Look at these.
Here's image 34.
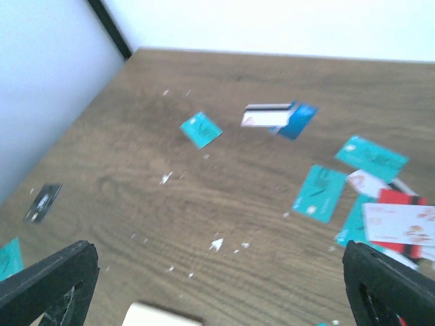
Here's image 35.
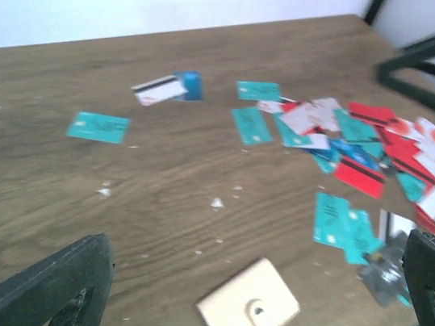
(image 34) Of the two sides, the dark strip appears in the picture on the left.
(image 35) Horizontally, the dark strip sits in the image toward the right.
